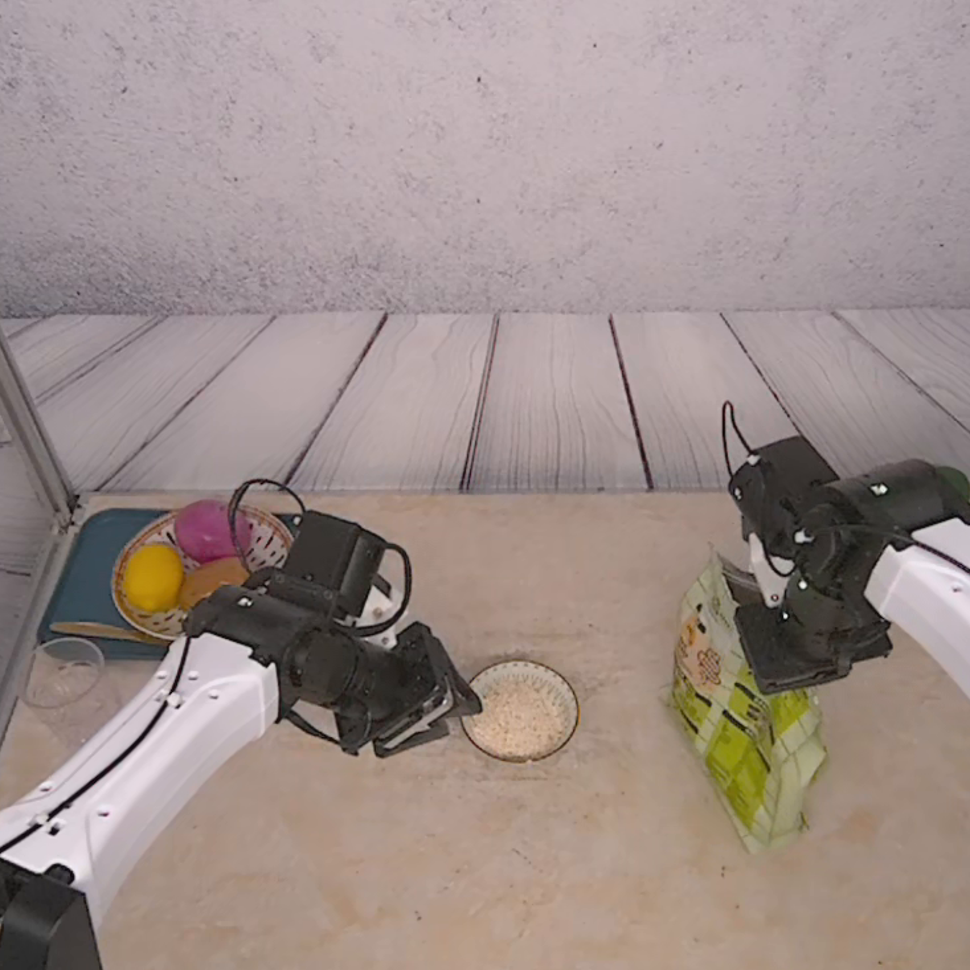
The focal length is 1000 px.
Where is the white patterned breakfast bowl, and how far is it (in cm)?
(529, 711), 98.0 cm
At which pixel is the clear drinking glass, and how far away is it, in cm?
(58, 671), 103.0 cm
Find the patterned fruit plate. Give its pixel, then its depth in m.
(269, 528), 1.162 m
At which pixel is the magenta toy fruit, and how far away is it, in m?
(205, 529), 1.117 m
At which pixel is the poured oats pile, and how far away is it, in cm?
(531, 711), 98.1 cm
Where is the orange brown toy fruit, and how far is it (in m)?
(208, 574), 1.087 m
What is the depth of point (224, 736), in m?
0.562
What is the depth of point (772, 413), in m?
1.181
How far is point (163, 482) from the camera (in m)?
1.264
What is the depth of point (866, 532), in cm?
57.7
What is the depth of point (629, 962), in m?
0.876
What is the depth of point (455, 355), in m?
1.117
